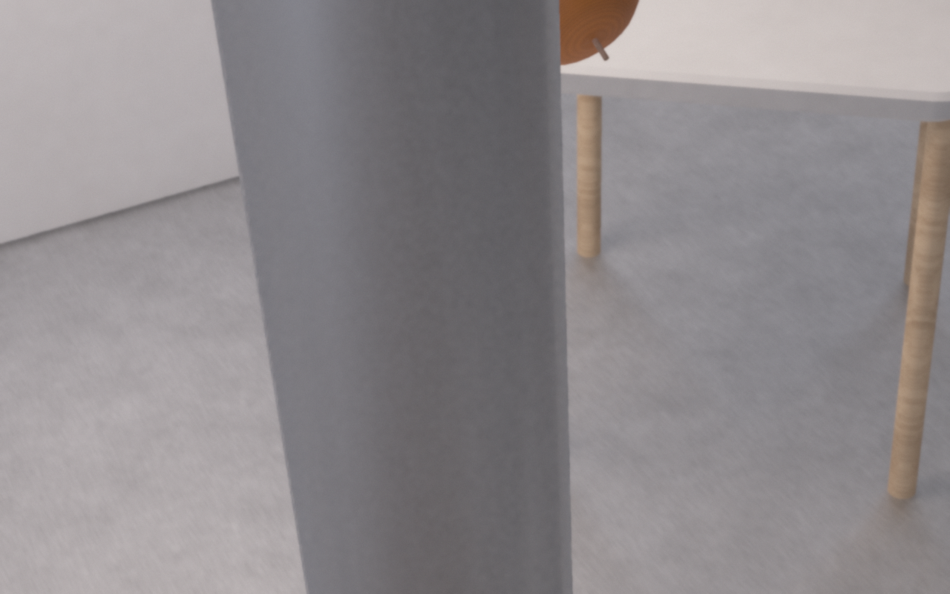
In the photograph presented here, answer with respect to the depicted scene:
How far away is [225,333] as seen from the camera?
2352mm

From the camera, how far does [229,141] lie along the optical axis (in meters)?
2.60

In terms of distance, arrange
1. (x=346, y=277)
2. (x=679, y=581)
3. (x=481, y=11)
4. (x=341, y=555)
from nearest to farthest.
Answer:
(x=481, y=11) → (x=346, y=277) → (x=341, y=555) → (x=679, y=581)

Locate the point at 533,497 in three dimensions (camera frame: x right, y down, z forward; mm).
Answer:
(14, 47, 493)

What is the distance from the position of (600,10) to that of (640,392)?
1437mm

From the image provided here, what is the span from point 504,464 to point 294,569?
1.57 metres

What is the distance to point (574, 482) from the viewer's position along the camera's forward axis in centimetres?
212.0

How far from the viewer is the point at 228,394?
2.26 m

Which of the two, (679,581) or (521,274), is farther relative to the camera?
(679,581)

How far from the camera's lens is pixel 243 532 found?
2.07 m

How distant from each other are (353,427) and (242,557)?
160.4 centimetres

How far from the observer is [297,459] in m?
0.49

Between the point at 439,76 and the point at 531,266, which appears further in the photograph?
the point at 531,266

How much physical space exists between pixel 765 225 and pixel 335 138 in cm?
213.7

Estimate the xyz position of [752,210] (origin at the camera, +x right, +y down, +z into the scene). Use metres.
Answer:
(0.336, -0.105, 2.536)

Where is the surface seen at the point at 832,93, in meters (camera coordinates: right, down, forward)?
(0.315, -0.179, 1.842)

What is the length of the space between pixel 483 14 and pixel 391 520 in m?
0.14

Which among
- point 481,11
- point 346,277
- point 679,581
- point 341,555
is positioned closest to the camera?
point 481,11

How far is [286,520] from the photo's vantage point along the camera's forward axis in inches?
82.04

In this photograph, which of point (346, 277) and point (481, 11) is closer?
point (481, 11)

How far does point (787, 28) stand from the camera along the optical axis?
1.93 meters

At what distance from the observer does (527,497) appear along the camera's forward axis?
49.1 centimetres

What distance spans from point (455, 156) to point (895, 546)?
1.69 metres
